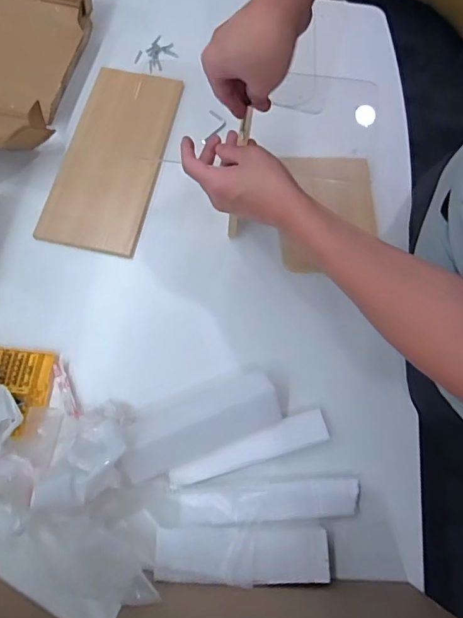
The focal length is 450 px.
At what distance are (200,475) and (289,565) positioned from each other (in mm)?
140

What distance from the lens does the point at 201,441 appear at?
60.3 cm

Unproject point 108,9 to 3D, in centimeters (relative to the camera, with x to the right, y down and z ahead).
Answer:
(-24.1, -58.8, 79.9)

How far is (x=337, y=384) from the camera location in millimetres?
674

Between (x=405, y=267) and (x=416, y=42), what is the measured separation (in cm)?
158.3

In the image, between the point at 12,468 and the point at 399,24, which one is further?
the point at 399,24

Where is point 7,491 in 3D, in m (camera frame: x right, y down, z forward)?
(-0.250, 0.195, 0.537)

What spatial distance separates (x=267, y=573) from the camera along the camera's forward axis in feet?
1.841

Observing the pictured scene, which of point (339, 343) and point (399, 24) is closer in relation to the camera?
point (339, 343)

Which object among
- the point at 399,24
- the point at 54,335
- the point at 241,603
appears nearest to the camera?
the point at 241,603

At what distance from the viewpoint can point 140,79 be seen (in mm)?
742

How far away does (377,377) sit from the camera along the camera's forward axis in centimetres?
68.2

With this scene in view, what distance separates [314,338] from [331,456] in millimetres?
166

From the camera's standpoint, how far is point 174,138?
2.447ft

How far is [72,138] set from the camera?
727 millimetres

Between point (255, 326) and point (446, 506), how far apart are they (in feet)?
4.519

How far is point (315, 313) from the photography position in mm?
724

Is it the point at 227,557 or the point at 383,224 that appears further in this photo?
the point at 383,224

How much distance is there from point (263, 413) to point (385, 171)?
443 mm

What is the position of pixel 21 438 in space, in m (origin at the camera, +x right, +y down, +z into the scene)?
(-0.271, 0.158, 0.611)

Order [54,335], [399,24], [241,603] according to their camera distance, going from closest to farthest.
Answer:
[241,603] < [54,335] < [399,24]

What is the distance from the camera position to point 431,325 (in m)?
0.360

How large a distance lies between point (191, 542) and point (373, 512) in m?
0.241
